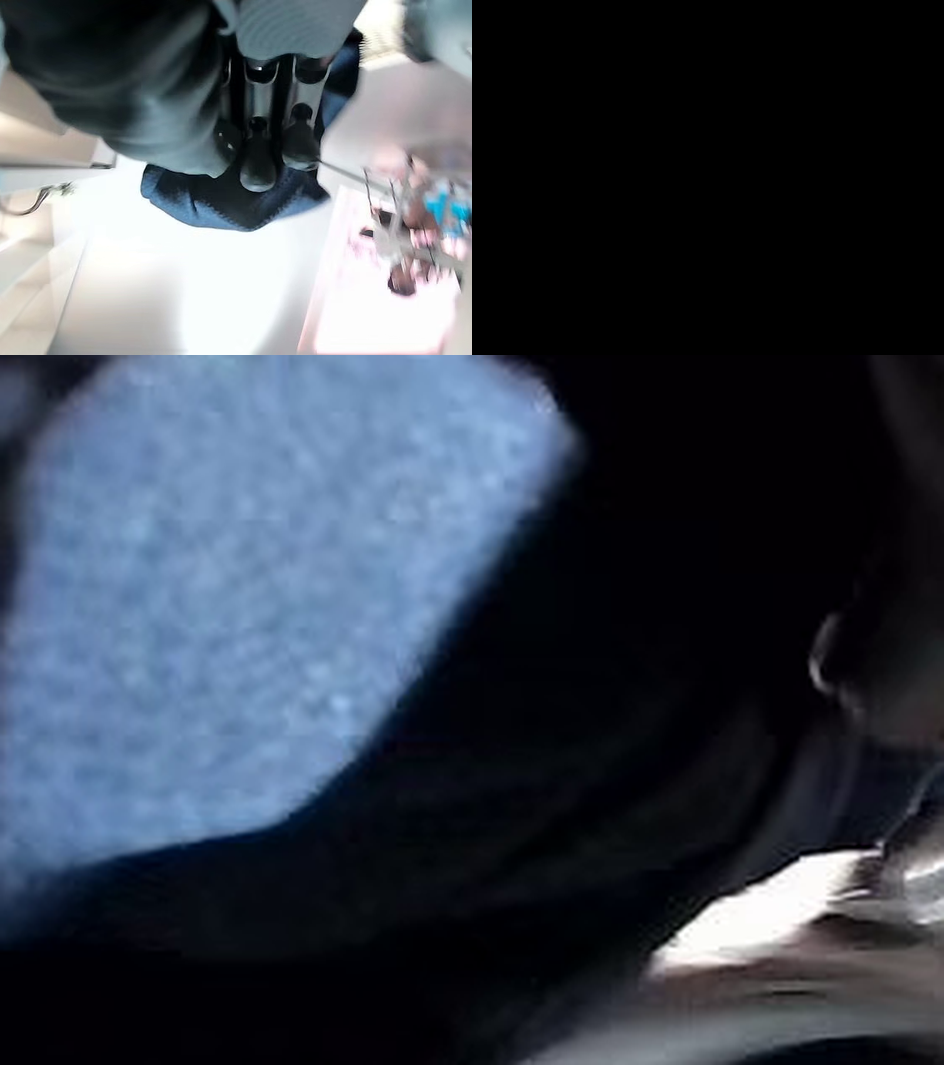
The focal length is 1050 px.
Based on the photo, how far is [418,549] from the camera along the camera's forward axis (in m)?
0.083

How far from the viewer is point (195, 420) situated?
8.1cm

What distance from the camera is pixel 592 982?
0.368ft

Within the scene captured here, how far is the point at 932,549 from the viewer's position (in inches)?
3.20

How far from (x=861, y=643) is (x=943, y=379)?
2.9cm

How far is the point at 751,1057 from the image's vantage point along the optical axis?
0.397 m

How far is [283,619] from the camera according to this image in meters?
0.082

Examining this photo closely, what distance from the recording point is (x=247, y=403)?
0.266 feet

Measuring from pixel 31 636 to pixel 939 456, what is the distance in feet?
0.219

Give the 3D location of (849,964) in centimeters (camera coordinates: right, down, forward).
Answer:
(14.5, 9.9, 38.6)

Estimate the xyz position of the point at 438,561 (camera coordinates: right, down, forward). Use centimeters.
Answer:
(-0.2, -1.1, 8.3)

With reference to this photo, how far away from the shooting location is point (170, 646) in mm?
81

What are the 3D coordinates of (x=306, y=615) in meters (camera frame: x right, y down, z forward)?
(-0.012, -0.007, 0.082)

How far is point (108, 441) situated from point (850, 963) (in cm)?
37.0

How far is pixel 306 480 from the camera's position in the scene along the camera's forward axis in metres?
0.082
